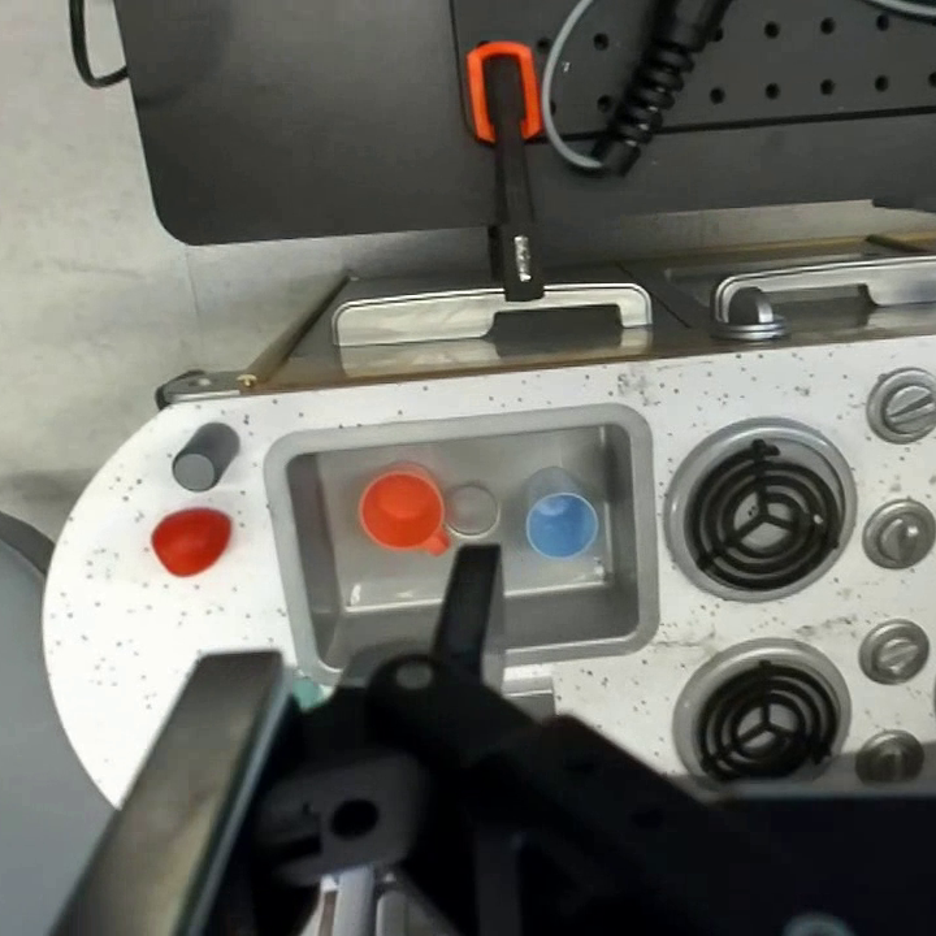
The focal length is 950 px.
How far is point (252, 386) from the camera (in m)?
0.607
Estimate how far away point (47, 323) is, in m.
1.089
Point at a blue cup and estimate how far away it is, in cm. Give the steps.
Pixel: (560, 521)
Edge pixels: (562, 469), (562, 558)
Size in pixels = 558 - 469 = 89 px
Real size ≈ 6.4 cm
Distance = focal length × real size / size in pixels = 950 × 6.4 / 89 = 68.3 cm
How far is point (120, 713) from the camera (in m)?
0.650
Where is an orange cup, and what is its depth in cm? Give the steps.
Pixel: (399, 495)
Edge pixels: (404, 463), (404, 549)
Size in pixels = 549 - 463 = 86 px
Real size ≈ 6.1 cm
Distance = focal length × real size / size in pixels = 950 × 6.1 / 86 = 67.4 cm
